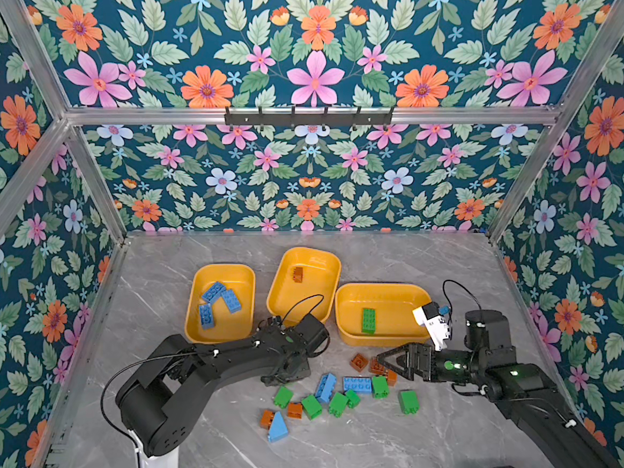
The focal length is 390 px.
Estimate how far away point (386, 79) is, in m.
0.894
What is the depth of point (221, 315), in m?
1.025
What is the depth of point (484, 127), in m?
0.988
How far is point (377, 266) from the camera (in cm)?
114.0
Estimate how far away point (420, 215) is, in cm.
121.2
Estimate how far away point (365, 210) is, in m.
1.197
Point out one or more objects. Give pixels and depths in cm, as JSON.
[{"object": "blue long lego brick", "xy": [218, 288], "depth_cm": 106.4}, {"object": "brown lego brick cluster", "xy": [358, 362], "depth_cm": 93.8}, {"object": "black bracket on back rail", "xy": [322, 120], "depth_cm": 93.3}, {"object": "blue sloped lego brick", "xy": [277, 431], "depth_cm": 82.4}, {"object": "brown lego brick", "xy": [295, 409], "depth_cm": 86.9}, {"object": "blue lego brick", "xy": [326, 381], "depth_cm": 89.0}]
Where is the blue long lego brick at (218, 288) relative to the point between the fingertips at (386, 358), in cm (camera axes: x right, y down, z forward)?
-38.4, -12.7, 28.4
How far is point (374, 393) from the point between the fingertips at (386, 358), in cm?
14.8
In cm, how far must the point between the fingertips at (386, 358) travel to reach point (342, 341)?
20.1
